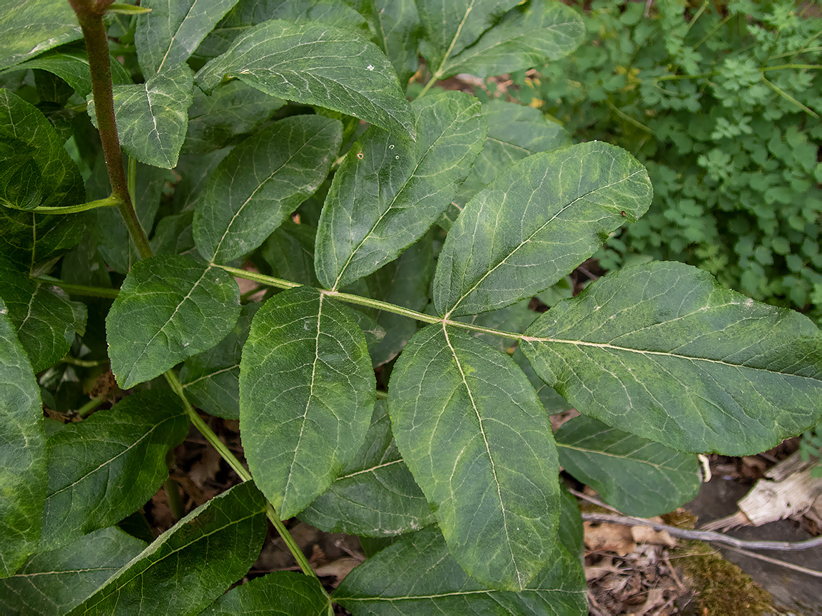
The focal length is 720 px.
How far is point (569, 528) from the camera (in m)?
0.241
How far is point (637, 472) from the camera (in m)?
0.252
